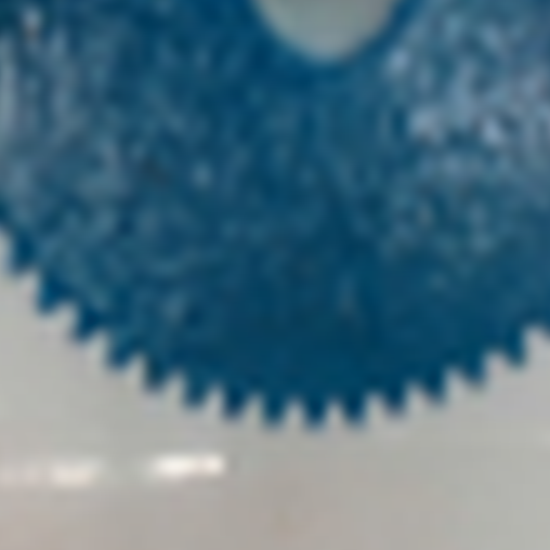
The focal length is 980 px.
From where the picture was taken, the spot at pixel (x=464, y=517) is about 368 mm away.
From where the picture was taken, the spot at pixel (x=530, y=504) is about 368 mm away.
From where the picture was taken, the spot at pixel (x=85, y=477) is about 359 mm away.
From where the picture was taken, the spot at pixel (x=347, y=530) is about 366 mm away.
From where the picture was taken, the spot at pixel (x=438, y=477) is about 364 mm away.
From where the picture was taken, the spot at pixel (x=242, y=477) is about 360 mm away.
